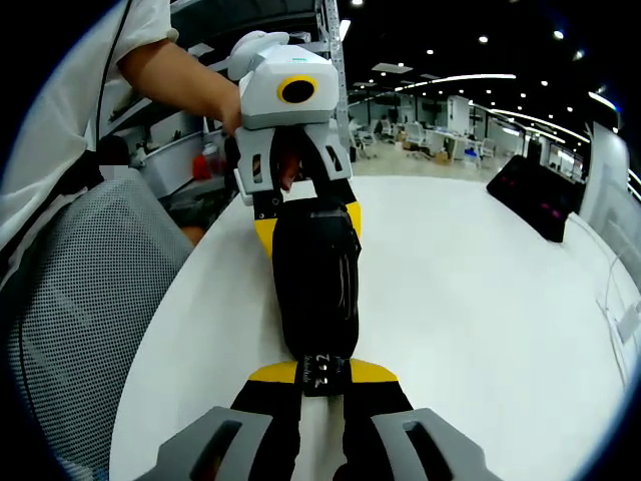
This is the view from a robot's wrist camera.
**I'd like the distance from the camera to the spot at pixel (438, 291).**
About 0.164 m

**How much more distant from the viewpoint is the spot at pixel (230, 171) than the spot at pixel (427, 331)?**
About 0.773 m

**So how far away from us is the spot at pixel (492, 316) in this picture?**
About 0.133 m

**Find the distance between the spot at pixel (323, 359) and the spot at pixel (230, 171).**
About 1.027 m

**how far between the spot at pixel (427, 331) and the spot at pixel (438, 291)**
About 0.044 m

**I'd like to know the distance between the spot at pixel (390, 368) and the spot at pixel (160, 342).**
About 0.184 m

